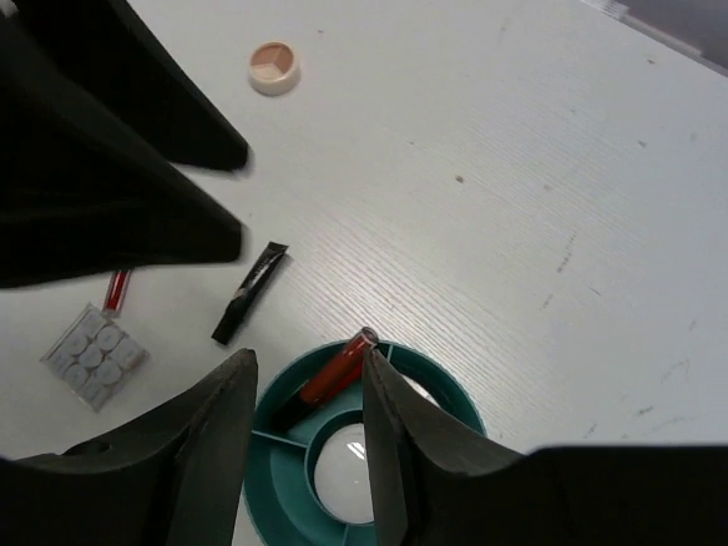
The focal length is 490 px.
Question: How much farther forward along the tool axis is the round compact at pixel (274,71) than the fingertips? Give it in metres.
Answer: 0.378

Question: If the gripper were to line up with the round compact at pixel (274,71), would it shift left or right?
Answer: left

